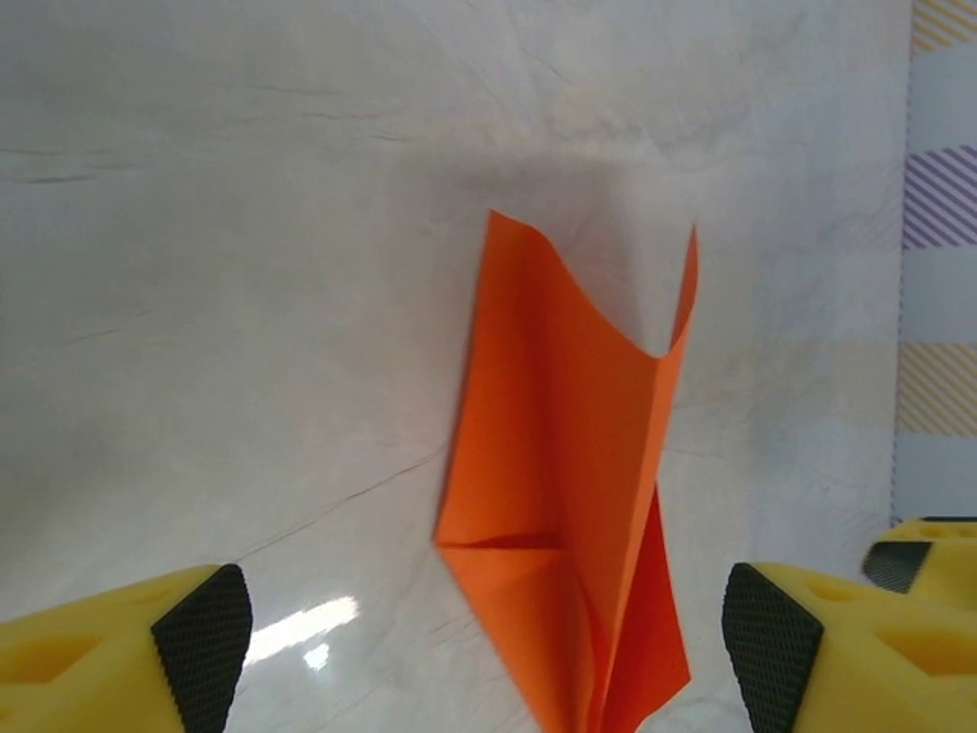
The range from the camera to the paper at (565, 490) is 18.6cm.
To bring the tool in line with the paper at (565, 490), nudge it right.
